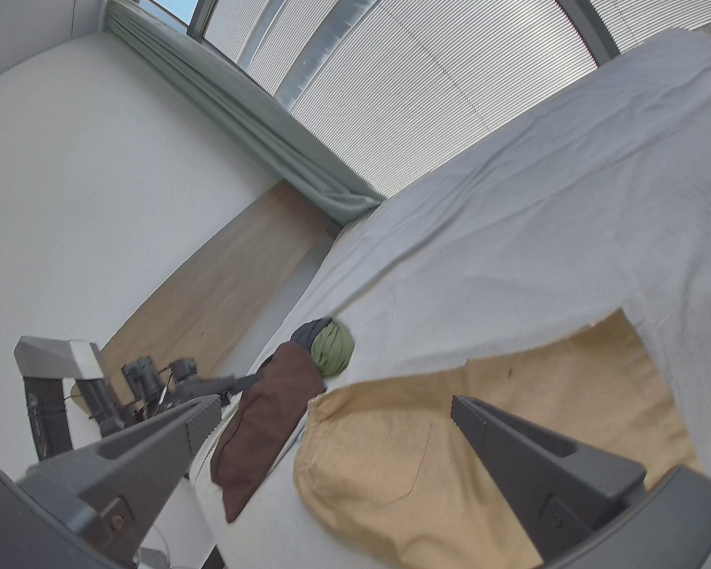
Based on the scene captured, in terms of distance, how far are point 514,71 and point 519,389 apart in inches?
47.56

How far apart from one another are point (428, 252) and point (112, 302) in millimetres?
1093

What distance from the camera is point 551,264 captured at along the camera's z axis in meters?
0.302

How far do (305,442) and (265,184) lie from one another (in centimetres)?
131.2

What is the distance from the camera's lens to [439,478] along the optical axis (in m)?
0.210

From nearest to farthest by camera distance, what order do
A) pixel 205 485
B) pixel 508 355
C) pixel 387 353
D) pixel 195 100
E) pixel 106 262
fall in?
pixel 508 355, pixel 387 353, pixel 205 485, pixel 106 262, pixel 195 100

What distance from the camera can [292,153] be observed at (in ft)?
3.914

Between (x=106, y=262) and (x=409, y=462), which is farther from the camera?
(x=106, y=262)

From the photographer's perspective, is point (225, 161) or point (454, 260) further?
point (225, 161)

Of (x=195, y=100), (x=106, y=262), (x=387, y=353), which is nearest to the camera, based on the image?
(x=387, y=353)

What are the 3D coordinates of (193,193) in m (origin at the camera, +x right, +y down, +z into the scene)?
(-0.779, -0.441, 1.016)

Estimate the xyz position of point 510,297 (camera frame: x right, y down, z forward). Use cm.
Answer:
(22.1, 2.0, 32.6)

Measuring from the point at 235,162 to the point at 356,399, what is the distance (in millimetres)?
1380

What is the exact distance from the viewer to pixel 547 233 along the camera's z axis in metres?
0.342

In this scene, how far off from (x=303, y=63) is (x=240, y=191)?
0.736 metres

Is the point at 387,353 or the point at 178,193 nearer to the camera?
the point at 387,353

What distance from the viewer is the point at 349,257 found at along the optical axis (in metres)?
1.018

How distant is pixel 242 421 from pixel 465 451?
1.682ft

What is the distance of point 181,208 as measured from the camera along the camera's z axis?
3.154ft

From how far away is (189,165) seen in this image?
3.398 ft

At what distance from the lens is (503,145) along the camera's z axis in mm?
676

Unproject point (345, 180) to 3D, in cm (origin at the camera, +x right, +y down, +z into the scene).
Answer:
(-4.9, -55.0, 126.0)

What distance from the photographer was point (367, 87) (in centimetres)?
96.5
